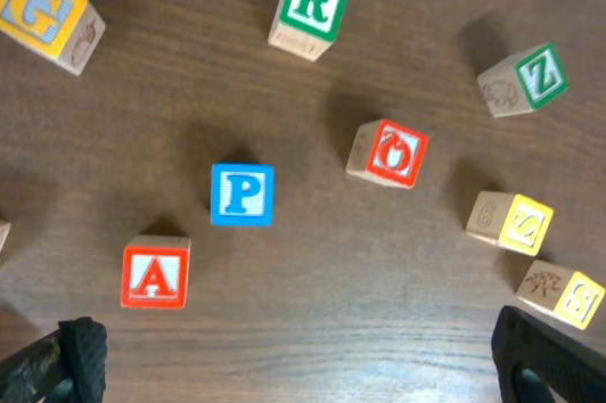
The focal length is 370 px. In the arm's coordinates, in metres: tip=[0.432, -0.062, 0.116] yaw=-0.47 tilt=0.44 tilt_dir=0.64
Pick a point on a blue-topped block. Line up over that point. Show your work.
Blue-topped block: pixel (243, 181)
Going straight down, the gripper lands at: (242, 248)
Gap right in the picture ≈ -0.002 m
Gap up in the picture ≈ 0.039 m
Picture right, in the arm's axes = (cos(yaw), sin(yaw)) = (cos(-0.47), sin(-0.47)) = (0.892, -0.453)
Picture up, in the arm's axes = (-sin(yaw), cos(yaw)) = (0.453, 0.892)
Move = gap right × picture right + gap up × picture up = -0.002 × (0.892, -0.453) + 0.039 × (0.453, 0.892) = (0.016, 0.036) m
Target = tip + move = (0.432, -0.062) + (0.016, 0.036) = (0.448, -0.026) m
Distance to move = √(0.016² + 0.036²) = 0.039 m
Lined up to begin with (within 0.02 m)? 0.039 ≥ 0.02, so no
